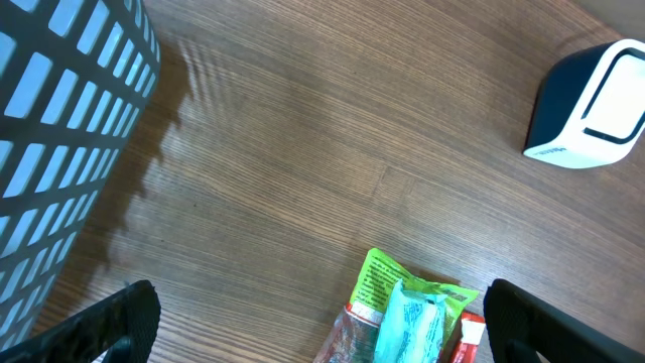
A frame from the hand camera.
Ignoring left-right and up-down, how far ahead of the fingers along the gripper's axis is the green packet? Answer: 19.0 cm
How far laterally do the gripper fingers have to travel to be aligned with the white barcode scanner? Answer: right by 26.3 cm
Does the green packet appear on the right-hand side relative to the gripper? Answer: yes
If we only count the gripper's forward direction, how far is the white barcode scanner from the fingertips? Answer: 24.7 cm
